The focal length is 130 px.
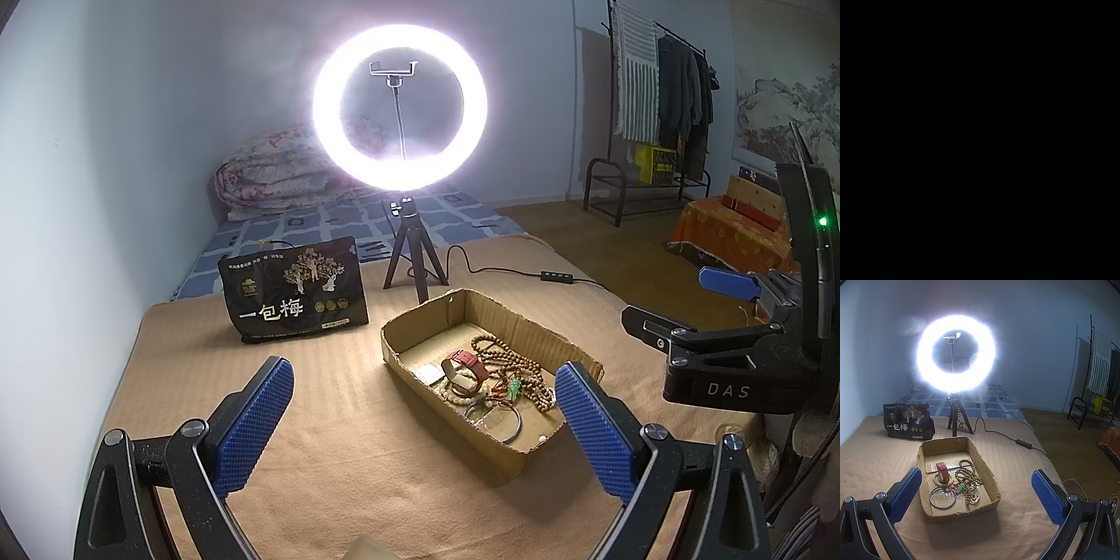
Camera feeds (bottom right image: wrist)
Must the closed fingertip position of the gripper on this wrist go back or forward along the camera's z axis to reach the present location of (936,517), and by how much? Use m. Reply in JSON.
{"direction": "forward", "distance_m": 0.068}

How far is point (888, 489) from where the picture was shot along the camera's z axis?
27.7 centimetres

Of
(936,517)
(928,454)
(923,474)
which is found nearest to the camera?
(936,517)

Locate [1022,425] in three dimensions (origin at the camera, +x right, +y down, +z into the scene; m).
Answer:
(0.228, 0.029, 0.693)

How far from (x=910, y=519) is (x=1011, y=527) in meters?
0.24

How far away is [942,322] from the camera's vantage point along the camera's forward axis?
0.32 meters

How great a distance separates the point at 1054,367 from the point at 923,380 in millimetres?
1733

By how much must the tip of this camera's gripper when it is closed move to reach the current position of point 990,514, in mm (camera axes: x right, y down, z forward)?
(32, 184, 138)

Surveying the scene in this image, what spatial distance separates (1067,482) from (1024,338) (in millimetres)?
1679

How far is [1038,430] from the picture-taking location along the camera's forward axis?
4.536ft

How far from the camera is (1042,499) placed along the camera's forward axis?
8.1 centimetres

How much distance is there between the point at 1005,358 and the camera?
5.172ft

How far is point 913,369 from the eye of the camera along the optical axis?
1084 mm

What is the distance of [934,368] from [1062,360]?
1.91 m

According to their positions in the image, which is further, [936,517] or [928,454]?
[928,454]

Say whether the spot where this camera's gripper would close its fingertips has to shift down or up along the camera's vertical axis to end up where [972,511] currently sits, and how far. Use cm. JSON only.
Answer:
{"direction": "down", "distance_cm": 13.5}

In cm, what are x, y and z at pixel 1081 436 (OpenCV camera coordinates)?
(127.5, 17.9, 129.3)

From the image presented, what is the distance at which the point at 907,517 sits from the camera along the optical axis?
0.22 meters

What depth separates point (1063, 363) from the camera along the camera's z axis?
5.125 ft

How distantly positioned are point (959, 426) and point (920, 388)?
0.82 m

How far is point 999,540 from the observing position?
0.661ft

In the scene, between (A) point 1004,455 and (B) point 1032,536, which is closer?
(B) point 1032,536

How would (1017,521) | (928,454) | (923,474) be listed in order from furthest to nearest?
(928,454), (923,474), (1017,521)

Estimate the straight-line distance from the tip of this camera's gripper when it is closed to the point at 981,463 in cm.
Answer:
24.9

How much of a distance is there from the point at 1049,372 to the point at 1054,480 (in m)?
1.74

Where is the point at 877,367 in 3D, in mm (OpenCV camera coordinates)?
(-698, -380, 654)
